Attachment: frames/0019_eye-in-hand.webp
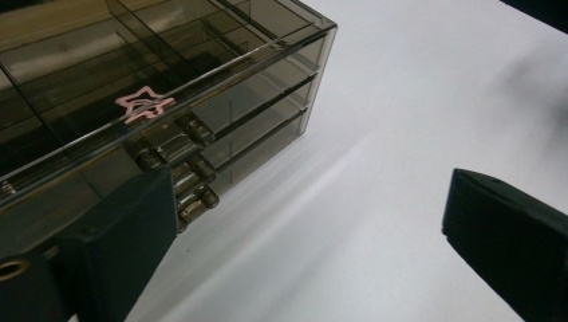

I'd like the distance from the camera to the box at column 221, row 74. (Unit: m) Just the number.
0.136

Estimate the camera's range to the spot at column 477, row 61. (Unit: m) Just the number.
0.368

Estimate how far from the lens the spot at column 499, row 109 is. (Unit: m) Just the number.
0.323

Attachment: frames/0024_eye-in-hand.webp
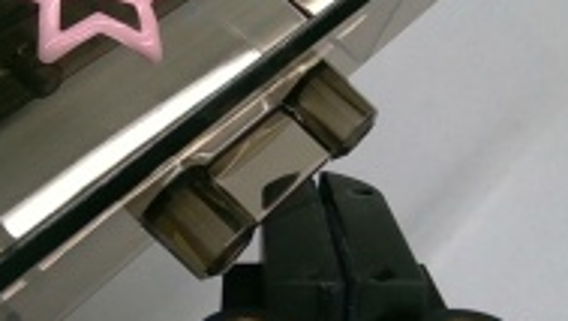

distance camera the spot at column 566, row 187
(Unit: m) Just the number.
0.211

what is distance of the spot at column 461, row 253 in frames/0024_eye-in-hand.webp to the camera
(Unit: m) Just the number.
0.190

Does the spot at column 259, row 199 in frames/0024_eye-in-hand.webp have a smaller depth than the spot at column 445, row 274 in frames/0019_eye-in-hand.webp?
Yes

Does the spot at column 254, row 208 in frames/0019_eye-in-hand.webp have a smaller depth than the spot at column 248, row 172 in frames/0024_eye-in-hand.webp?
No

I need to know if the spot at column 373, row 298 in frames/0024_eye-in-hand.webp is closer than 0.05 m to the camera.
No

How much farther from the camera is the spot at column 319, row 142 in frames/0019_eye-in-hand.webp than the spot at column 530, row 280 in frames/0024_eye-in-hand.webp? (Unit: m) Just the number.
0.066

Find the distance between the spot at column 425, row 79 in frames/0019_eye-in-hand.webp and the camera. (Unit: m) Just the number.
0.330

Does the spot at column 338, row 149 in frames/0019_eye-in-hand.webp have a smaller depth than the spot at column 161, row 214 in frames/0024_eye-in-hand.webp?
No

